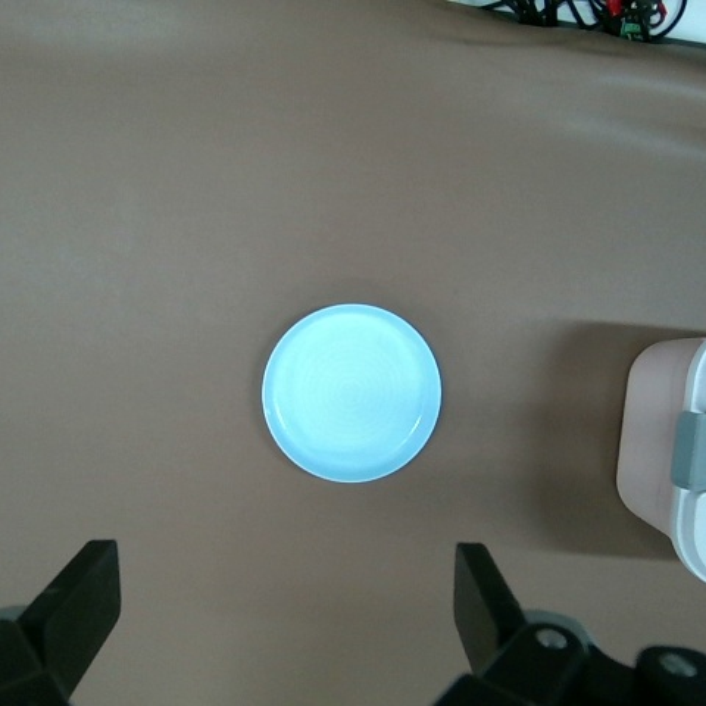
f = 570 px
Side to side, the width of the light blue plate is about 18.6 centimetres.
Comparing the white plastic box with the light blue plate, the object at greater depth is the light blue plate.
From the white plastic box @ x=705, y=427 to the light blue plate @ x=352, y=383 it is 31.8 centimetres.
